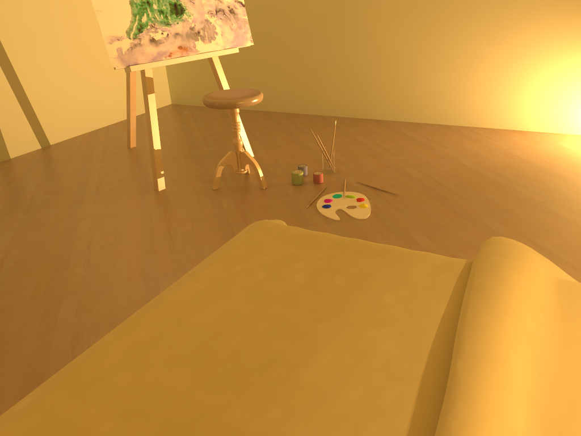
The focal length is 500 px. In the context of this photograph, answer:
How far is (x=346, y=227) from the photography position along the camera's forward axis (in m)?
2.50

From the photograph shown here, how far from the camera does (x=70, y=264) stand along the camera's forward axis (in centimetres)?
232

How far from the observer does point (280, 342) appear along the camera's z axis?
3.57 ft

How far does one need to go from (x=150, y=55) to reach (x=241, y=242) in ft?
6.06

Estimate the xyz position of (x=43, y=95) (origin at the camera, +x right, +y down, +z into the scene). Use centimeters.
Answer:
(-199, -99, 404)

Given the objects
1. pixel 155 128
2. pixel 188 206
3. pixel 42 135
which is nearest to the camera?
pixel 188 206

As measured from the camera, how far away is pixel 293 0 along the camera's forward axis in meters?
4.23

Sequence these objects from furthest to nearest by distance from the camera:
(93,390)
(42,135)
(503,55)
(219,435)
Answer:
(42,135) > (503,55) > (93,390) > (219,435)

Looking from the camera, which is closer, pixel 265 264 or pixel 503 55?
pixel 265 264

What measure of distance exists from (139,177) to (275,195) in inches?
39.6

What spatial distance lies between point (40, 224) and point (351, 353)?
2.27 metres

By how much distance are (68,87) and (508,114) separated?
3.55 metres

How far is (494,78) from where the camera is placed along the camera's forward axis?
3.73 metres

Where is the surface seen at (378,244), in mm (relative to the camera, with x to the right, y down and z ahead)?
(253, 78, 1451)

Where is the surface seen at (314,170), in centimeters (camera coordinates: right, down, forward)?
(16, -31, 327)

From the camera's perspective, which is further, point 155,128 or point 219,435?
point 155,128

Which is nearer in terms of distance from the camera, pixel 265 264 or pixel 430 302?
pixel 430 302

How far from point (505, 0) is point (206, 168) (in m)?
2.38

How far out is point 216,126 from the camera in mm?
4408

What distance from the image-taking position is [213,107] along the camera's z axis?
2.79 m

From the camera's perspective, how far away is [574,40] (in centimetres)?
339

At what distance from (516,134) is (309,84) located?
178 centimetres

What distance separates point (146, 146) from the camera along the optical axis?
3970 millimetres
